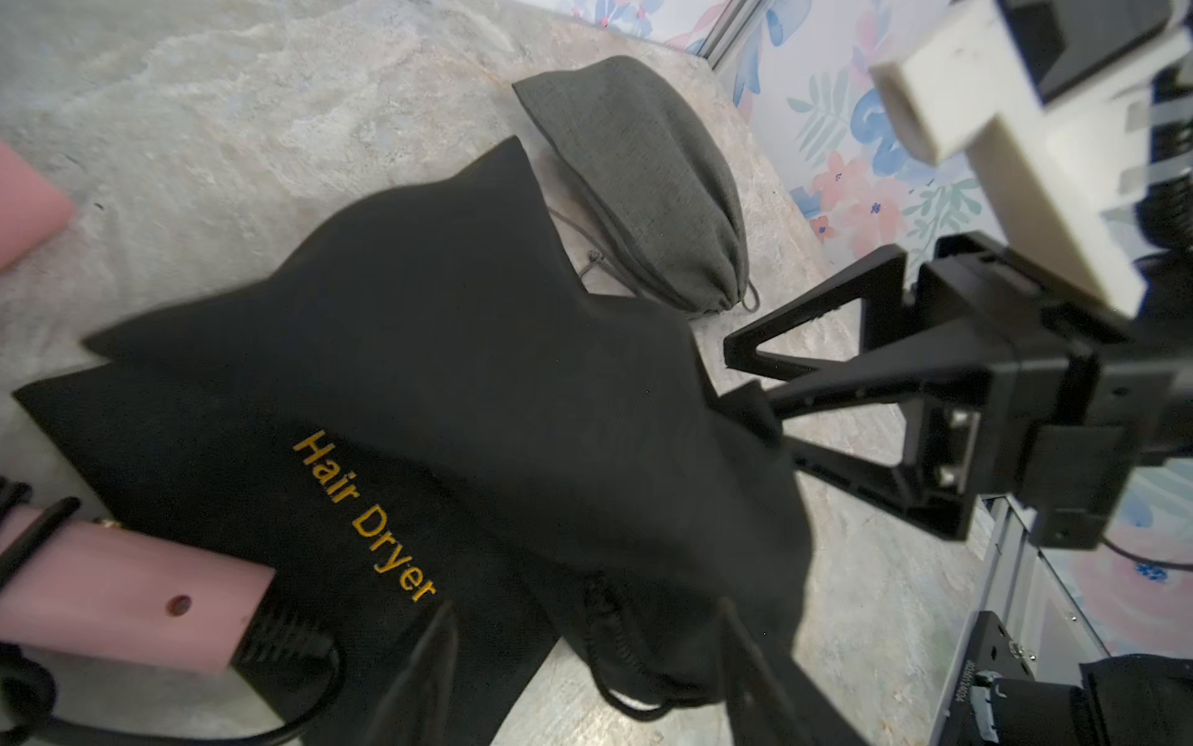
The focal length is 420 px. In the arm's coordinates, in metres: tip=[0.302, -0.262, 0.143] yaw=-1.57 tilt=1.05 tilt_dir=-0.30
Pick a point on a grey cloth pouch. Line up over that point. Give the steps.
Grey cloth pouch: pixel (623, 128)
Where the gripper would land: (459, 622)
Gap right in the image ≈ 0.063 m
Gap up in the image ≈ 0.313 m
Image right, in the arm's axes = (cos(yaw), sin(yaw)) = (cos(-1.57), sin(-1.57)) = (0.001, -1.000)
Image up, in the arm's axes = (-sin(yaw), cos(yaw)) = (1.000, 0.001)
Move = gap right × image right + gap up × image up = 0.063 × (0.001, -1.000) + 0.313 × (1.000, 0.001) = (0.313, -0.063) m
Target = tip + move = (0.302, -0.262) + (0.313, -0.063) = (0.615, -0.325) m
Distance to move = √(0.313² + (-0.063)²) = 0.319 m
Lined up before the move (within 0.02 m)? 0.319 ≥ 0.02, so no
